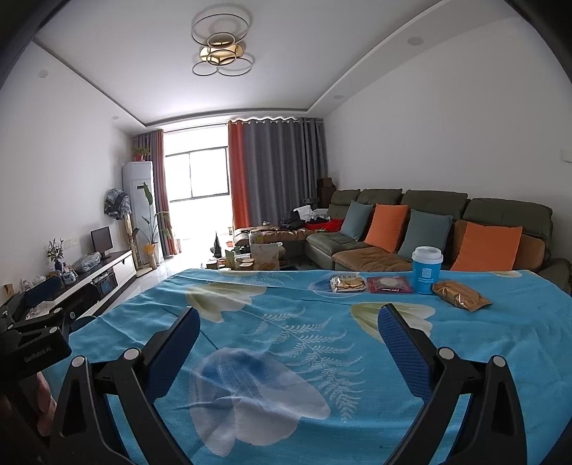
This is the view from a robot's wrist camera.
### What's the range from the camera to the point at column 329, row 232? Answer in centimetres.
About 247 cm.

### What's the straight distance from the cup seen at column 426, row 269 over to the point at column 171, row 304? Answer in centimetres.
Looks like 44 cm.

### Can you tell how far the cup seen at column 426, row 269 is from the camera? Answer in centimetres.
31 cm or so.

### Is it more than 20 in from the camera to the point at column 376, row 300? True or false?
False.

